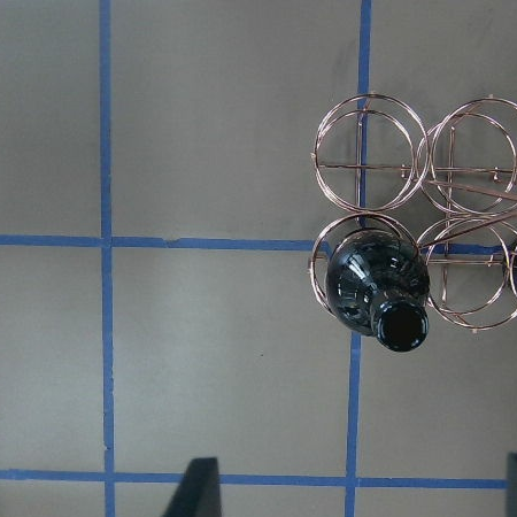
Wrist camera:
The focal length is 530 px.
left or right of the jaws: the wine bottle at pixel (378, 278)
right
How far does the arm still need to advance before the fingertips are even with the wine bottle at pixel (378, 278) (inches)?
7.1in
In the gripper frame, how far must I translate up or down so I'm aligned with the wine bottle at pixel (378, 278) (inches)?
1.4in up
